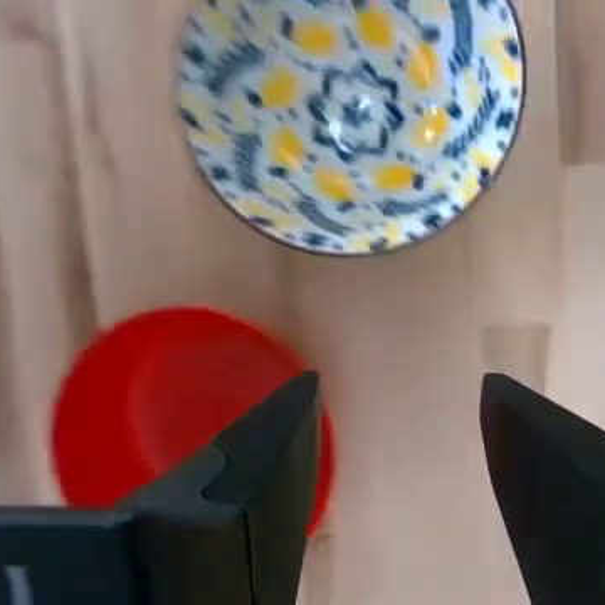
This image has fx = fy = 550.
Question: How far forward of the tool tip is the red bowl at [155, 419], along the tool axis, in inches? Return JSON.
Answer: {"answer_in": 5.6}

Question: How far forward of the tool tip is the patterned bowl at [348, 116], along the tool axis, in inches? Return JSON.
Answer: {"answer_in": 6.1}

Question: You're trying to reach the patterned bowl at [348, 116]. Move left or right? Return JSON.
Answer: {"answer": "left"}

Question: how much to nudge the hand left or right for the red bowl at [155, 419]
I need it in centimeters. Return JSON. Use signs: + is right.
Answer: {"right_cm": -11.5}

